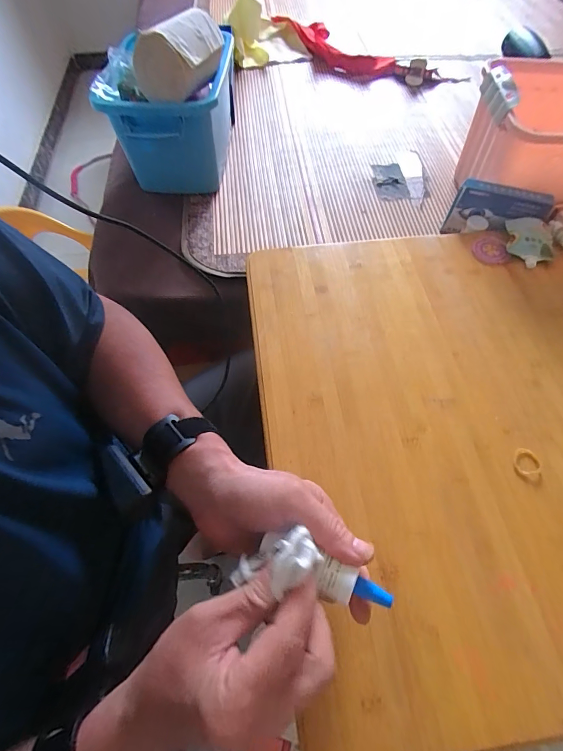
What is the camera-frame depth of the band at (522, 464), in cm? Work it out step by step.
Edge pixels: (526, 448), (526, 478)
True span parallel to the image plane ≈ 3.1 cm
Span in pixels = 478 - 448 = 30 px
Focal length ≈ 370 px
Depth = focal length · true span / span in pixels = 370 · 3.1 / 30 = 38.2 cm
